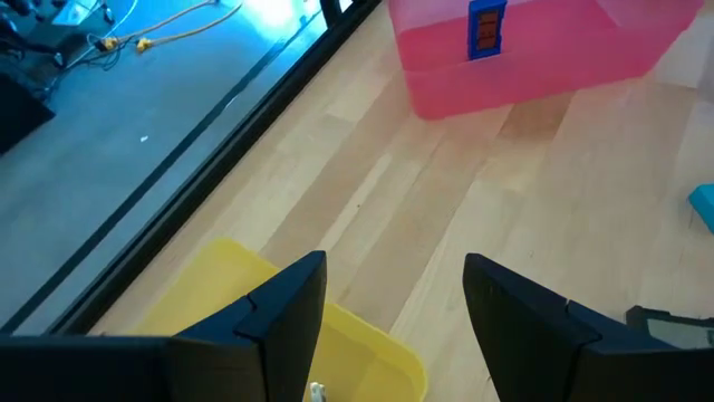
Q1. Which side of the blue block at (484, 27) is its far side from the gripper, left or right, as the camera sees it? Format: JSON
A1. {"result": "right"}

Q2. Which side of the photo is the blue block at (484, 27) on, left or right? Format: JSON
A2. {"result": "right"}

